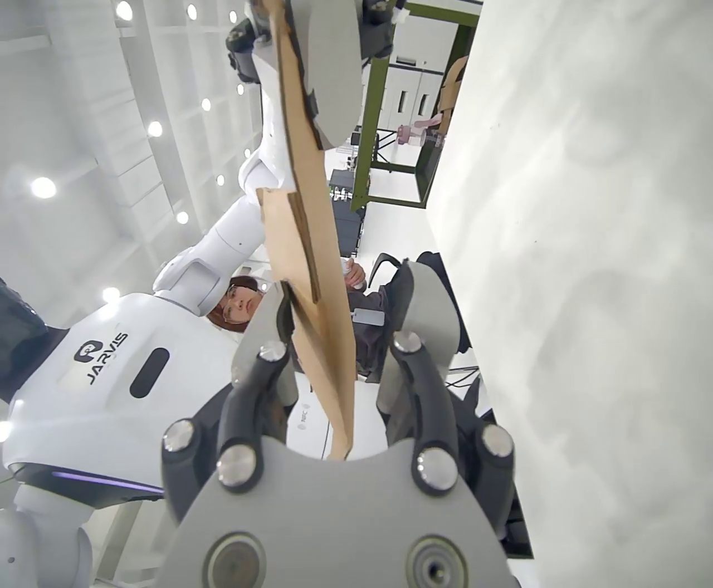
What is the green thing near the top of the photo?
It is a frame with straight bars, like that of a table or stand.
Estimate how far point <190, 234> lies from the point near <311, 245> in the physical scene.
6.16m
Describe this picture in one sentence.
A wrist camera view shows a white robot in a bright room with its grippers around a piece of brown cardboard, a person in the background and a pale surface on the right.
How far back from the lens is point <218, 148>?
5.52m
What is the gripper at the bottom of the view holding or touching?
It has a flat piece of brown cardboard between its fingers.
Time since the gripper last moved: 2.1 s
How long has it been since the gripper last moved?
2.1 seconds
